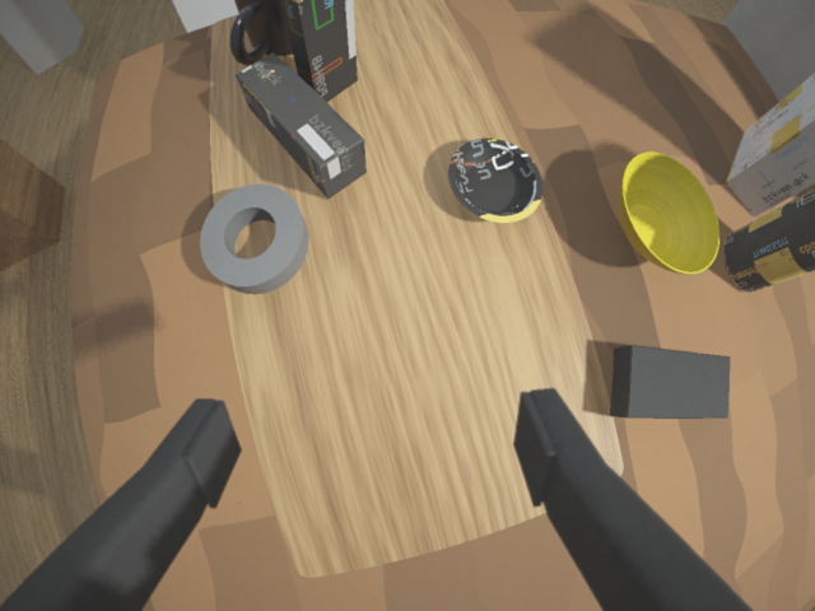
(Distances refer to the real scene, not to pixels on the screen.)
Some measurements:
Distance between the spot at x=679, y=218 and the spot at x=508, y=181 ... 0.136m
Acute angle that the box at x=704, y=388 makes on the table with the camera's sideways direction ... 7 deg
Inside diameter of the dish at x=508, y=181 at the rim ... 0.053m
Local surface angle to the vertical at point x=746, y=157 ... 0 deg
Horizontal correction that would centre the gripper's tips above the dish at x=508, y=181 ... 0.152m
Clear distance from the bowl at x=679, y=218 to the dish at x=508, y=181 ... 0.050m
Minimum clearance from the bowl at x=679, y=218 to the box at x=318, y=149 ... 0.157m
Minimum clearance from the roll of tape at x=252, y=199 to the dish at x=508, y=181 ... 0.089m
